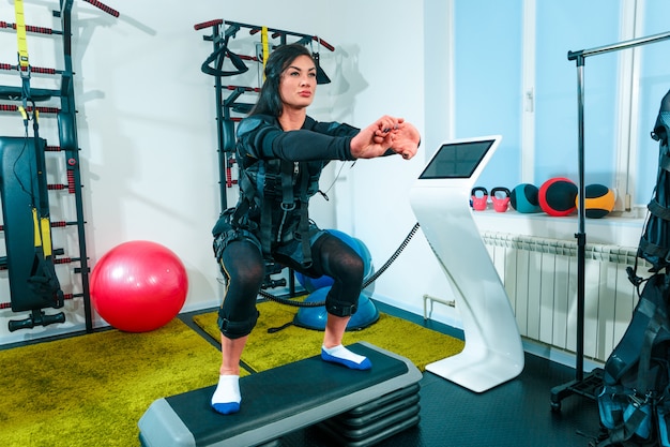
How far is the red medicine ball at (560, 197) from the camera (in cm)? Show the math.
Endpoints: (538, 196), (577, 196)
Physical span ~ 21.6 cm
Apparent span = 577 - 538 = 39 px
Focal length ~ 480 px
Depth = focal length * physical span / apparent span = 480 * 21.6 / 39 = 265.8 cm
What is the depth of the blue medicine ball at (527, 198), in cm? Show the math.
Endpoints: (509, 198), (538, 198)
Physical span ~ 16.8 cm
Apparent span = 538 - 509 = 29 px
Depth = focal length * physical span / apparent span = 480 * 16.8 / 29 = 278.1 cm
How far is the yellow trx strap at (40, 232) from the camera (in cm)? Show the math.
Endpoints: (33, 208), (45, 258)
Physical span ~ 32.1 cm
Apparent span = sqrt((45 - 33)**2 + (258 - 208)**2) = 51 px
Depth = focal length * physical span / apparent span = 480 * 32.1 / 51 = 302.1 cm
